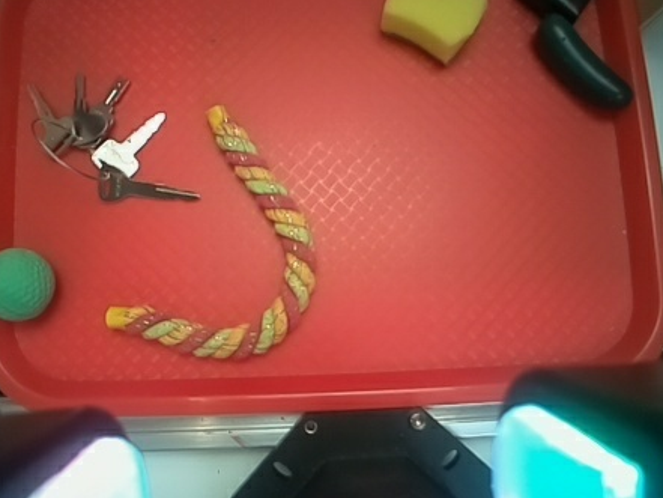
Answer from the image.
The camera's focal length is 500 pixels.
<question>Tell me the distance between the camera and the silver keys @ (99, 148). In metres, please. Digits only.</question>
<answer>0.299</answer>
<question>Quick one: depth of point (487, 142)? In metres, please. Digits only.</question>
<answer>0.307</answer>
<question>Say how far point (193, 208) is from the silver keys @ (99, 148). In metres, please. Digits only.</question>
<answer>0.069</answer>
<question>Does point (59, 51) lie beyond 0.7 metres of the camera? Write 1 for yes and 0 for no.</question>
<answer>0</answer>
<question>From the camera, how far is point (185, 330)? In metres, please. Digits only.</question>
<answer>0.278</answer>
